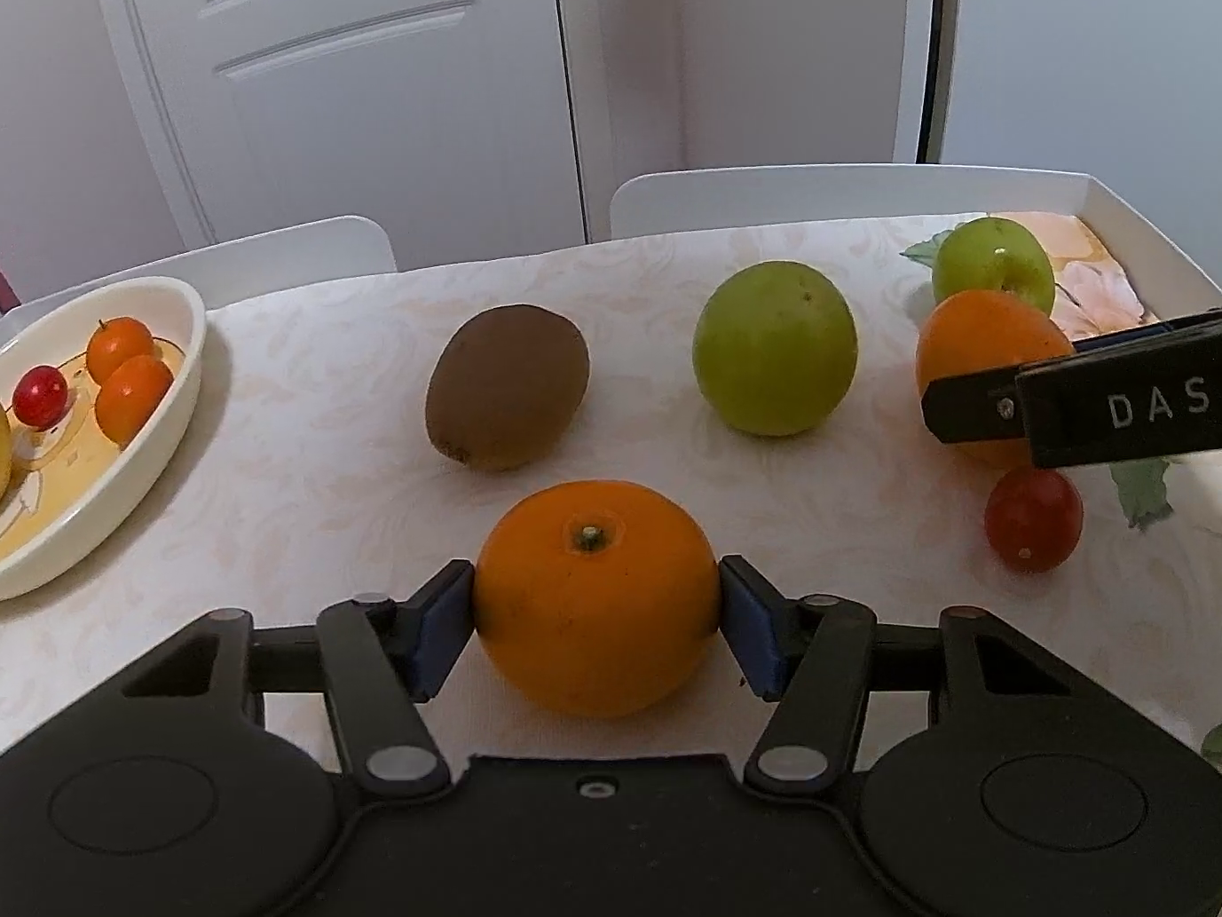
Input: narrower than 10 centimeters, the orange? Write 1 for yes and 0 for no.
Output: 1
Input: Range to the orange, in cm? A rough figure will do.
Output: Approx. 12 centimeters.
